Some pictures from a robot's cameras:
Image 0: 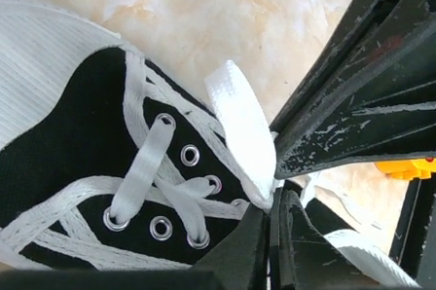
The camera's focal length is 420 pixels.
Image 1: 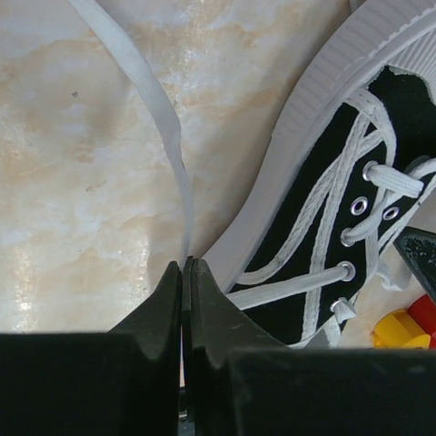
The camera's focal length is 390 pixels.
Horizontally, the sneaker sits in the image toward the right.
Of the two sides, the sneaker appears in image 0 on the left.
